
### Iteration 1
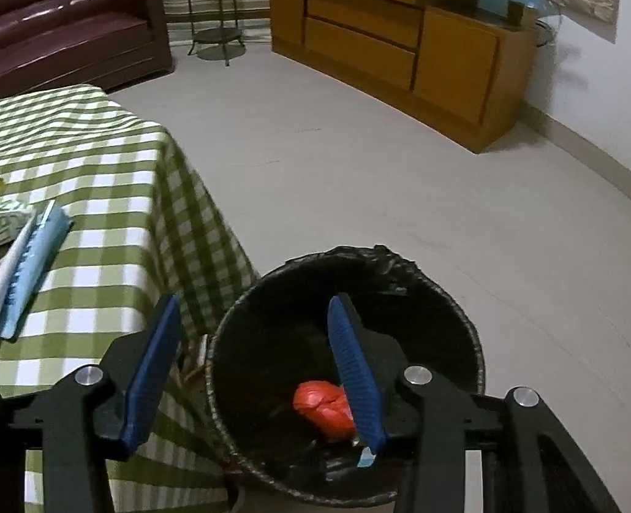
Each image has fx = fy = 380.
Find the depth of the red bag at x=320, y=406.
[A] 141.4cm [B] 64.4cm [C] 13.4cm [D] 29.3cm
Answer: D

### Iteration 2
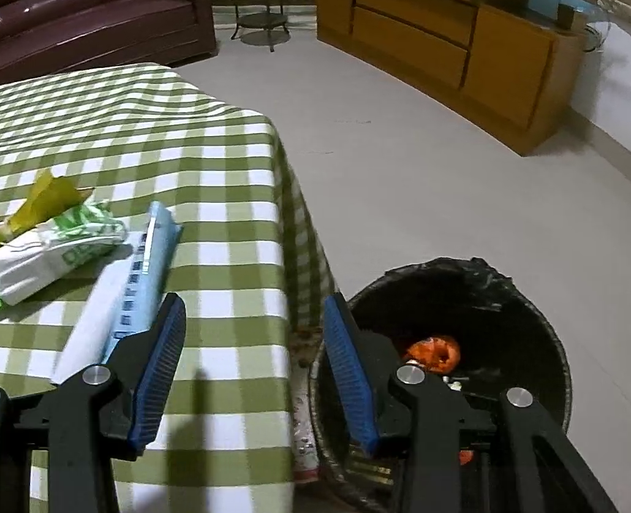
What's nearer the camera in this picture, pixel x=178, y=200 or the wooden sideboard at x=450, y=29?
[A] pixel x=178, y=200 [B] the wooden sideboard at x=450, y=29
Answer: A
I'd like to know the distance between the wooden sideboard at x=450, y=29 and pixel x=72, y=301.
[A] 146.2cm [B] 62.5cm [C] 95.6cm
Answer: A

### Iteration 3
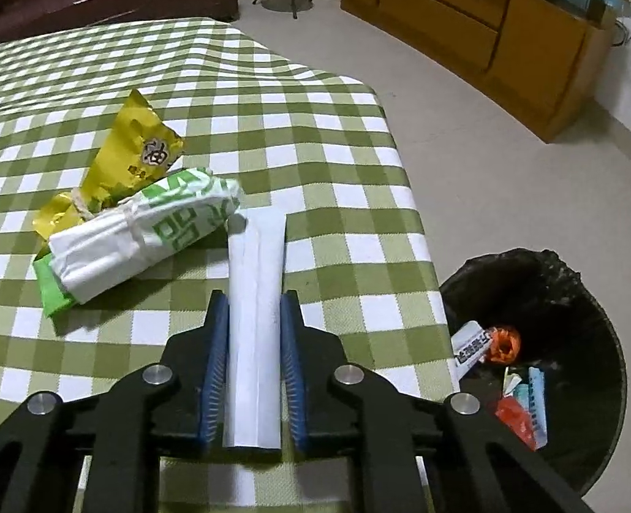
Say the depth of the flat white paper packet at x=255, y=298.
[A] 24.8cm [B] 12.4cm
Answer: B
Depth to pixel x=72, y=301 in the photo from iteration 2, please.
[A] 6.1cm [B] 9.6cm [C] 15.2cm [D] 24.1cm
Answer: C
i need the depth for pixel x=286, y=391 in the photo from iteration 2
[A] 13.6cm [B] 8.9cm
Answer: A
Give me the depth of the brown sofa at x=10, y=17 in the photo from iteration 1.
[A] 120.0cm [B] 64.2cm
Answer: A
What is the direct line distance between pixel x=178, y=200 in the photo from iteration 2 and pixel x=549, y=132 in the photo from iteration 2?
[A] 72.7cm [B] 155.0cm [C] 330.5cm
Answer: B
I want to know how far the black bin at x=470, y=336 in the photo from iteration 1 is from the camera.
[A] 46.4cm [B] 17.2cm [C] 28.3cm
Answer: C
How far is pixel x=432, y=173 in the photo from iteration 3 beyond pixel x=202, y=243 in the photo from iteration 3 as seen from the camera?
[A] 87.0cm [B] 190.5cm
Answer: A
